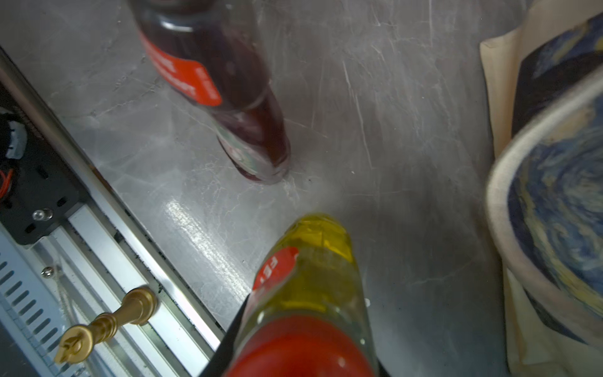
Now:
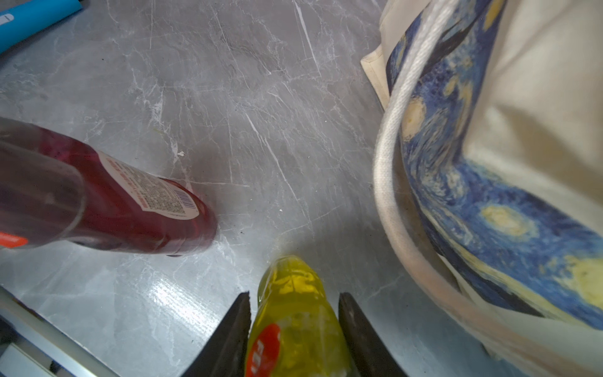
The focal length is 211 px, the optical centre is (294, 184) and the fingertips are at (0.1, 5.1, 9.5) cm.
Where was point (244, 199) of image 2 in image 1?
[320, 148]
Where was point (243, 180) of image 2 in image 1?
[323, 129]
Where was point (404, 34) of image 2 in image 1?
[585, 22]
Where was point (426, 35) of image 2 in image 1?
out of view
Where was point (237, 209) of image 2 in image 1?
[311, 156]
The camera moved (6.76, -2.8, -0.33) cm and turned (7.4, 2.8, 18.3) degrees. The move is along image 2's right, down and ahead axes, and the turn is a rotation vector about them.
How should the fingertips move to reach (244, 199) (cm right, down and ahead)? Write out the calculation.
In image 1: (320, 148)
Lens distortion: small
With the camera's turn undone = (320, 148) rotated by (-7.4, -2.8, -18.3) degrees = (301, 171)
Shift in x = 301 - 244 = 57 px
Pixels from centre = 301 - 294 = 7 px
Depth = (focal length * move right - pixels from centre * move ahead) / shift = (211 * 6.76 - 7 * (-0.33)) / 57 = (1426.36 - (-2.31)) / 57 = 1428.67 / 57 = 25.1 cm
Right of the camera: about -5.9 cm
Down from the camera: about 1.6 cm
Offset = (right, down, depth) - fingertips = (-5.9, 1.6, 25.1) - (0.1, 5.1, 9.5) = (-6.0, -3.5, 15.6) cm
Between the fingers? no
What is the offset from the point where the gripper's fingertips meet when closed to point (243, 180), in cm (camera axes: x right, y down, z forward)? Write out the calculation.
In image 1: (323, 129)
Lens distortion: small
With the camera's turn undone = (323, 129) rotated by (-7.4, -2.8, -18.3) degrees = (298, 153)
Shift in x = 298 - 243 = 55 px
Pixels from centre = 298 - 294 = 4 px
Depth = (focal length * move right - pixels from centre * move ahead) / shift = (211 * 6.76 - 4 * (-0.33)) / 55 = (1426.36 - (-1.32)) / 55 = 1427.68 / 55 = 26.0 cm
Right of the camera = (x - centre x) * depth / focal length = (243 - 294) * 26.0 / 211 = -6.3 cm
Down from the camera = (y - centre y) * depth / focal length = (180 - 184) * 26.0 / 211 = -0.5 cm
Offset = (right, down, depth) - fingertips = (-6.3, -0.5, 26.0) - (0.1, 5.1, 9.5) = (-6.4, -5.6, 16.5) cm
Between the fingers? no
